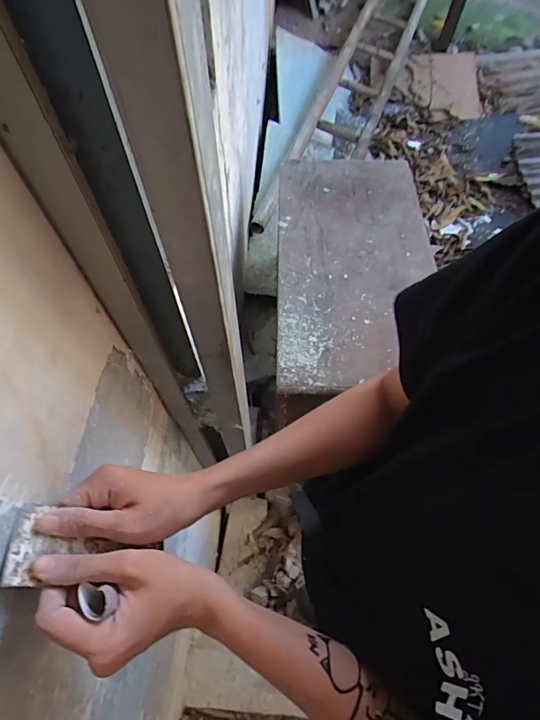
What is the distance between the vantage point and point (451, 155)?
211.8 cm

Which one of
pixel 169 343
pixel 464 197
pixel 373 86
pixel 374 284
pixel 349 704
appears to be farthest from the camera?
pixel 373 86

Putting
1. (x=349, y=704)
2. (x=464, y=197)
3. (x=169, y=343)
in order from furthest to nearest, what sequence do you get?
(x=464, y=197) → (x=169, y=343) → (x=349, y=704)

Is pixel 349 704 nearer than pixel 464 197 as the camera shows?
Yes

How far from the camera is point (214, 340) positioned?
424 mm

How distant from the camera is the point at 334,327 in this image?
1.018 m

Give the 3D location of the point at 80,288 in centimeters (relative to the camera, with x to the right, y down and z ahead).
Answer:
(-15.4, -5.8, 34.0)

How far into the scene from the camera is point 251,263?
5.604 feet

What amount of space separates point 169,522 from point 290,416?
80.2cm

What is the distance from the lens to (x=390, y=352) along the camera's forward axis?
3.206ft

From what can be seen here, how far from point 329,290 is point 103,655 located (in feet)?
3.089

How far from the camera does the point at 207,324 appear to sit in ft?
1.307

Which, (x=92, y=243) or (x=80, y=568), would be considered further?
(x=92, y=243)

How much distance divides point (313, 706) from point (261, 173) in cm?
197.4

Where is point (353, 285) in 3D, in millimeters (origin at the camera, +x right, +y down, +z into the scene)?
(219, -194, 1094)

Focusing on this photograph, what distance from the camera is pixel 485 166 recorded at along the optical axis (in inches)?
81.05

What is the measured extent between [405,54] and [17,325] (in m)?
2.707

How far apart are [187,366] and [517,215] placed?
1.886 meters

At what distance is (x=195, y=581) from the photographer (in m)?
0.291

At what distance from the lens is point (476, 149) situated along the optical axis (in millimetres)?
2114

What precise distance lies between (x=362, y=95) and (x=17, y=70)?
2592mm

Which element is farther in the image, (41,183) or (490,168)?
(490,168)

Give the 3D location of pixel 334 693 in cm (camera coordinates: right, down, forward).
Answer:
(4.5, 22.8, 28.7)
